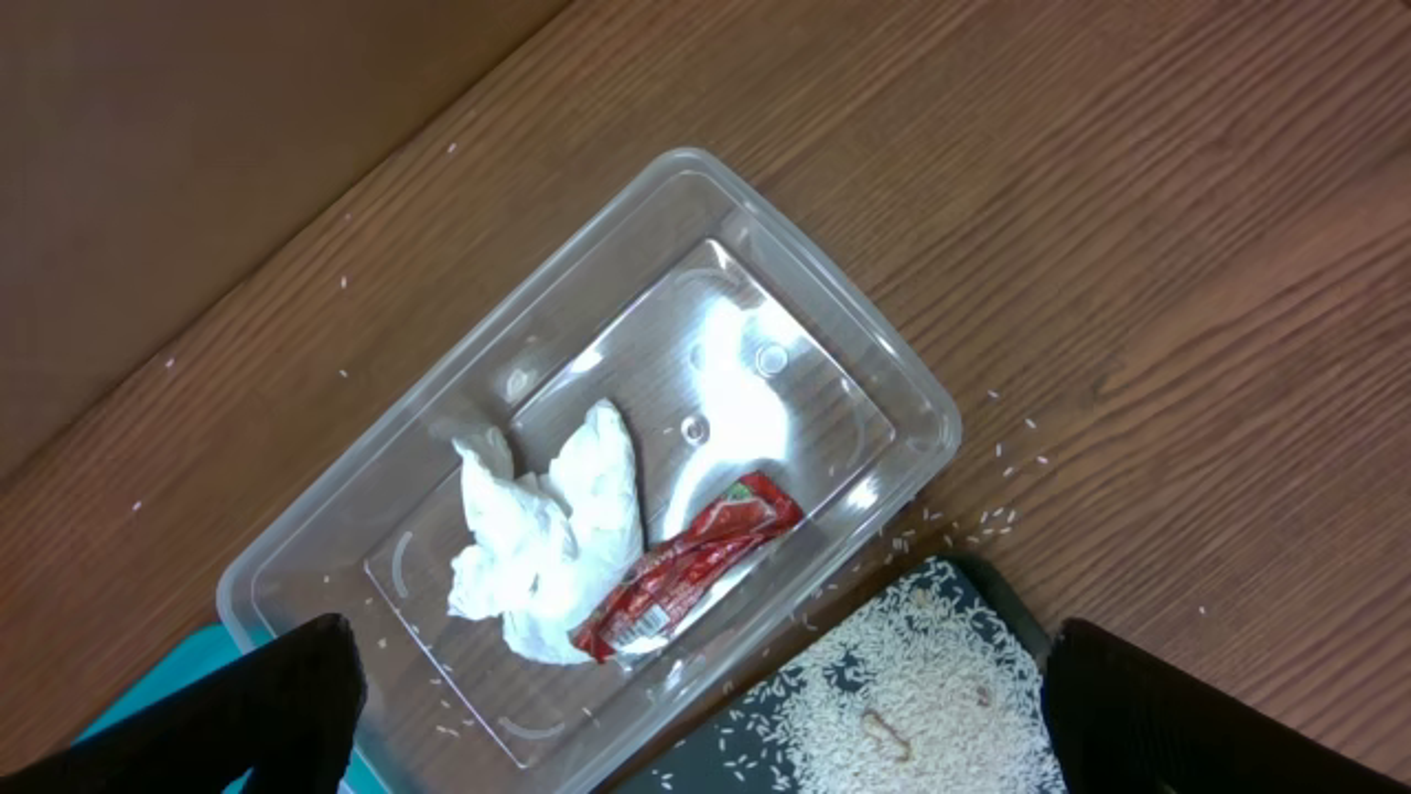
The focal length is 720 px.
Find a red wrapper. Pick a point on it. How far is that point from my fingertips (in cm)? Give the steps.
Where the fingertips would meet: pixel (697, 655), depth: about 9.5 cm
Red wrapper: pixel (752, 514), depth: about 38.8 cm
Forward = object depth - fingertip depth = 38.8 - 9.5 = 29.3 cm
Right of the fingertips: about 2.9 cm
Down from the fingertips: about 3.1 cm
Total distance = sqrt(forward^2 + right^2 + down^2) = sqrt(29.3^2 + 2.9^2 + 3.1^2) = 29.6 cm
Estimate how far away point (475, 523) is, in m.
0.366
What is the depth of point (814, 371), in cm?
40.5
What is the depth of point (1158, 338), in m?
0.396
